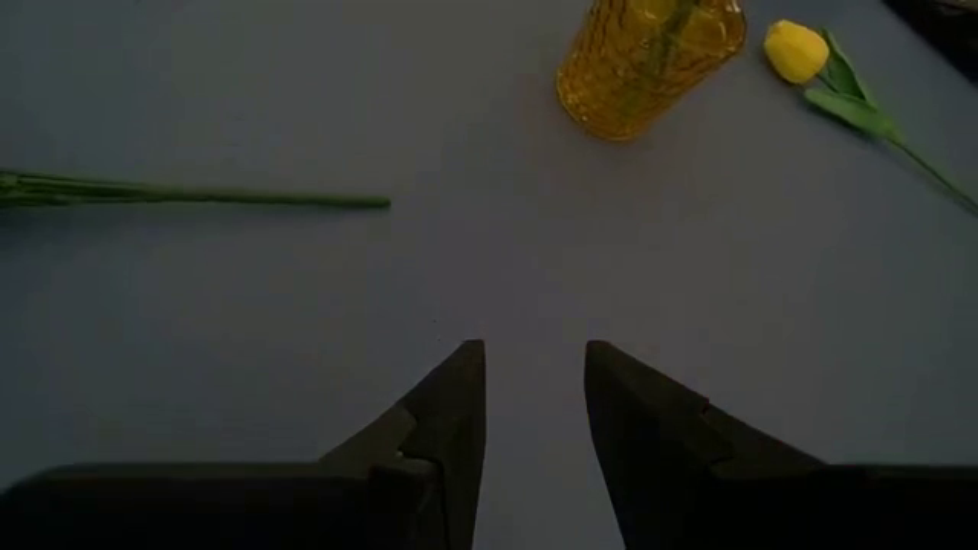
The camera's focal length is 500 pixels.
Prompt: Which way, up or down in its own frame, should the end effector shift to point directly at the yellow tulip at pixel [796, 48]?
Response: up

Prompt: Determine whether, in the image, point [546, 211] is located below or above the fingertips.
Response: above

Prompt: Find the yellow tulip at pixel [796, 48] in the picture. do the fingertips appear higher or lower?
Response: lower

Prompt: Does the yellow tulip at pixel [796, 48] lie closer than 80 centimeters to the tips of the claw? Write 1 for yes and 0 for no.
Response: 1

